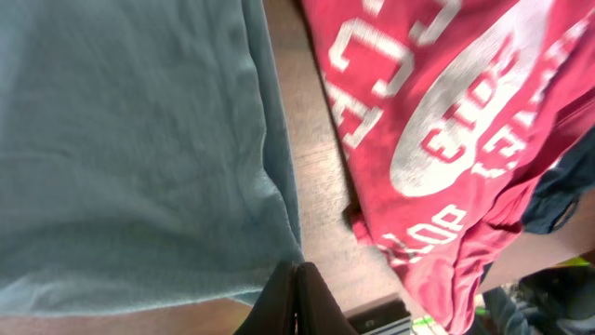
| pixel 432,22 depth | 0.156 m. |
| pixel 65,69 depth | 0.156 m. |
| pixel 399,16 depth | 0.158 m. |
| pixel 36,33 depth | 0.144 m. |
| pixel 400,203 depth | 0.219 m. |
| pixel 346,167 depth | 0.236 m. |
